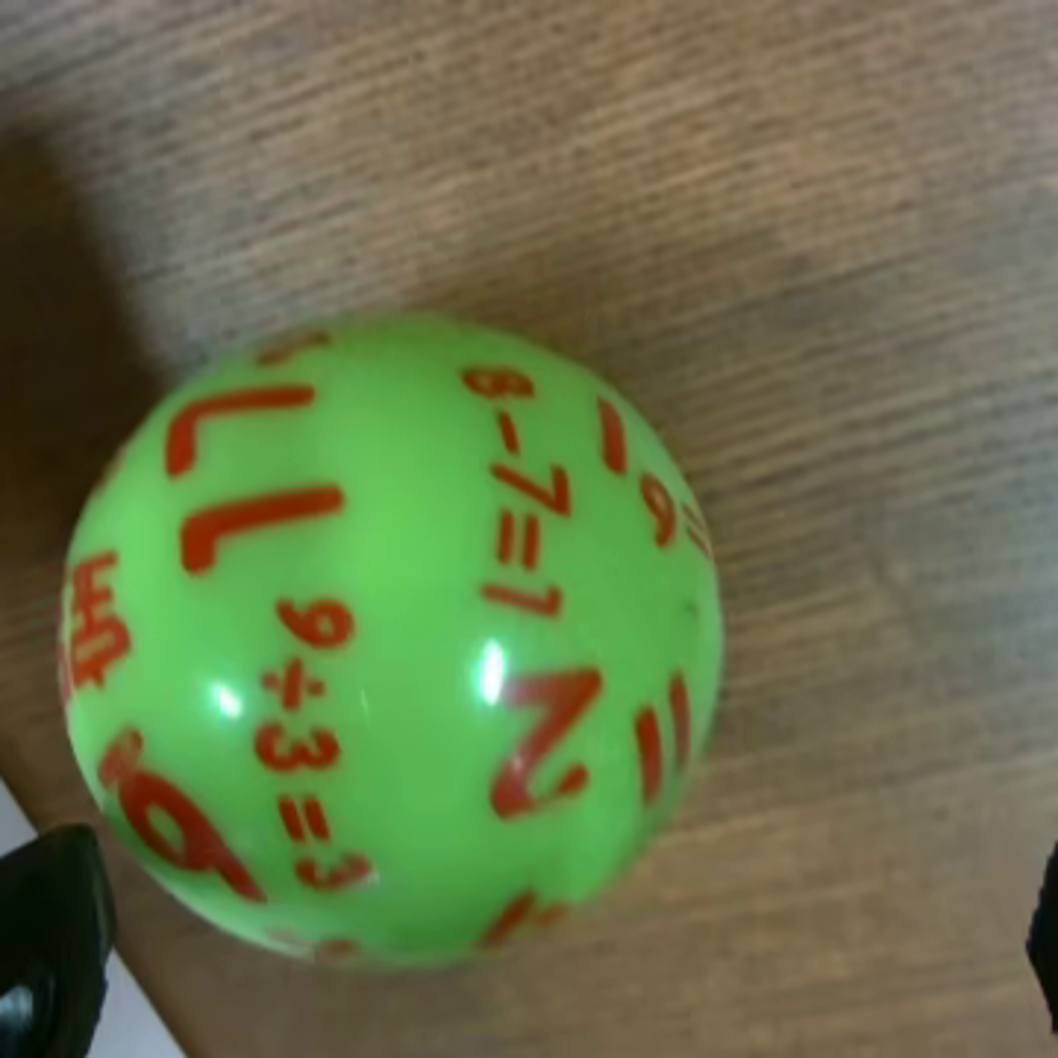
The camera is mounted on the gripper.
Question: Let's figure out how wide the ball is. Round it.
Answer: The breadth of the ball is about 6cm.

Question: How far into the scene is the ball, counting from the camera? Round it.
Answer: From the viewpoint of this photo, the ball is 7cm away.

